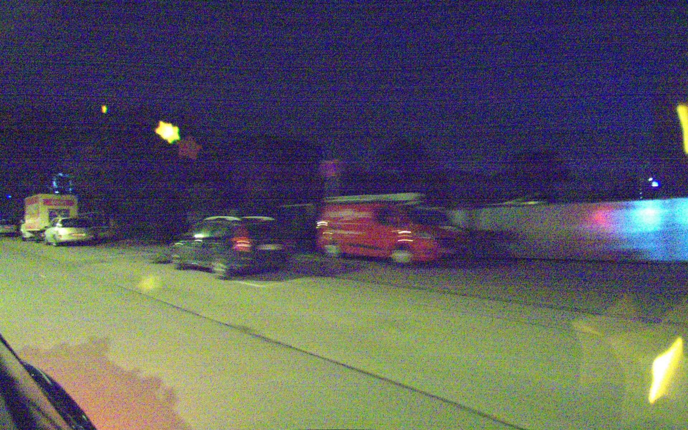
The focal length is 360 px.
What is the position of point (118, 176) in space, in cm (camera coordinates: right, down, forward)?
(-1255, -205, 2033)

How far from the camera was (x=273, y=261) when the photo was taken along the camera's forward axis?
862cm

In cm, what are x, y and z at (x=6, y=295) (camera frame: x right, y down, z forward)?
(-680, 162, 731)

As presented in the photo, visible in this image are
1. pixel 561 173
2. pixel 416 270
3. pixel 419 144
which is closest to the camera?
pixel 416 270

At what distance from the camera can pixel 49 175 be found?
4323cm

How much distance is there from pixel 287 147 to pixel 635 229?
33908 millimetres

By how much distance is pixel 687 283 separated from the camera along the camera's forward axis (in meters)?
7.53

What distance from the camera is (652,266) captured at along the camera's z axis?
1032cm

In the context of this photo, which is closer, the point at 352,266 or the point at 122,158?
the point at 352,266

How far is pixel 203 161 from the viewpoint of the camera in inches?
1037

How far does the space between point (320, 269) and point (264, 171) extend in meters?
28.6

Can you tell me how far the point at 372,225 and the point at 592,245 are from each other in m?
7.33

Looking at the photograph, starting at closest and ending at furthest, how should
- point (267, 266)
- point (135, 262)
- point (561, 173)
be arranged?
point (267, 266) → point (135, 262) → point (561, 173)

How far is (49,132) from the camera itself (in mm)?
40719

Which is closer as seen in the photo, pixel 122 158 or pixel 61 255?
pixel 61 255

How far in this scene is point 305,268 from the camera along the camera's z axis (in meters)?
10.4

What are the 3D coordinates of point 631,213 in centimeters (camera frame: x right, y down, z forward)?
(909, -1, 1108)

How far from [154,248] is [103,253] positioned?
2.60 m

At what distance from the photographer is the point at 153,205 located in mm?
21649

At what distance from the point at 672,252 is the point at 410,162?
5727 centimetres

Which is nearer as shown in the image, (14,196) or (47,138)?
(47,138)

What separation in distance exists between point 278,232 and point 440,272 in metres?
4.41

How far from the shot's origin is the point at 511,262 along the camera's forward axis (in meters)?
12.2
